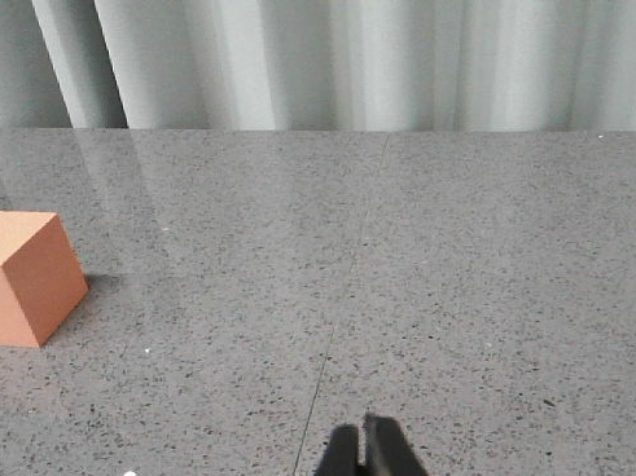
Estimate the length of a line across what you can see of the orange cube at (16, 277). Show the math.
Physical size ~ 8.3 cm
Edge pixels: (16, 211), (16, 346)
Size in the image = 346 - 211 = 135 px
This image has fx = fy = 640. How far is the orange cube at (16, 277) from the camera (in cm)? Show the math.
Depth = focal length * physical size / size in the image = 640 * 8.3 / 135 = 39.3 cm
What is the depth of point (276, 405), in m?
0.342
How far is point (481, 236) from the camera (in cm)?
47.1
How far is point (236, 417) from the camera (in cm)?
33.6
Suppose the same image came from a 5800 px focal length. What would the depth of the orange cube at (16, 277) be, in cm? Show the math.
Depth = focal length * physical size / size in the image = 5800 * 8.3 / 135 = 356.6 cm
